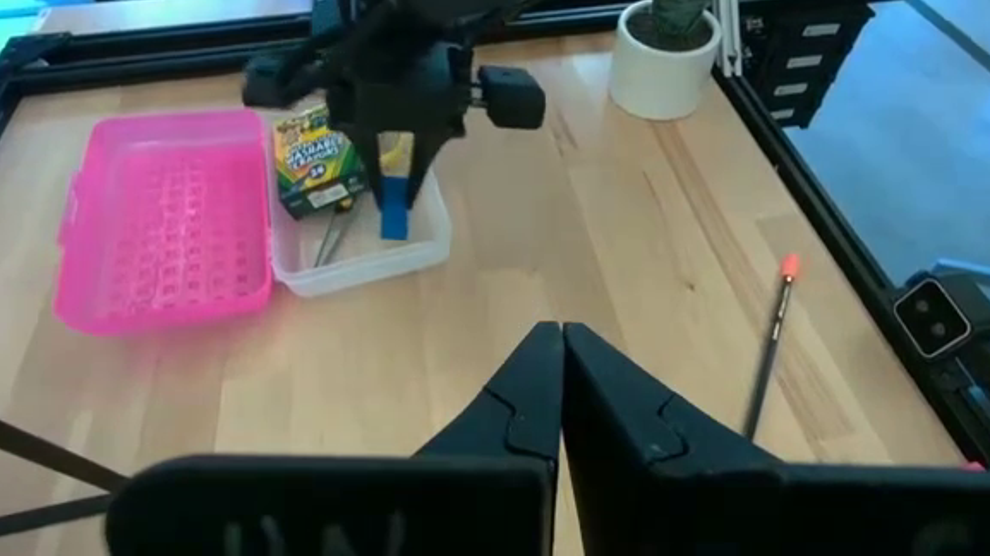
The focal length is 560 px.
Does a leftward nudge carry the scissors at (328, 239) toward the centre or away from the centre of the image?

away from the centre

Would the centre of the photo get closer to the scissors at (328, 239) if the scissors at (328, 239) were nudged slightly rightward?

yes

